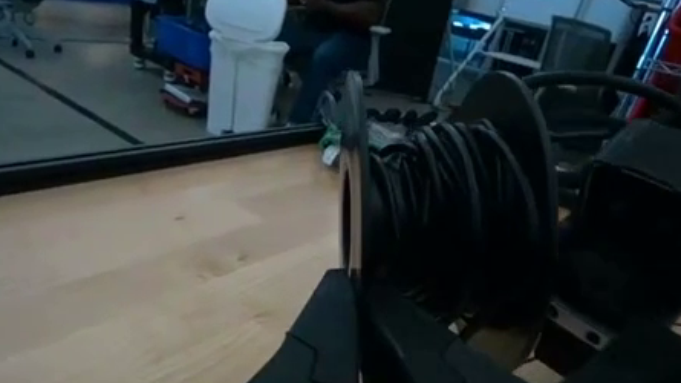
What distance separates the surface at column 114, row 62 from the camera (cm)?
420.2cm
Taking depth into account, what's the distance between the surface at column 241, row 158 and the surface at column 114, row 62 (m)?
4.245m
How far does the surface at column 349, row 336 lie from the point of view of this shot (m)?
0.075m
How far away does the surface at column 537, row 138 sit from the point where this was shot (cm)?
12.5cm
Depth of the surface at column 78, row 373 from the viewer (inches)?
8.9in
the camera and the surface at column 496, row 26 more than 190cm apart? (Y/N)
Y
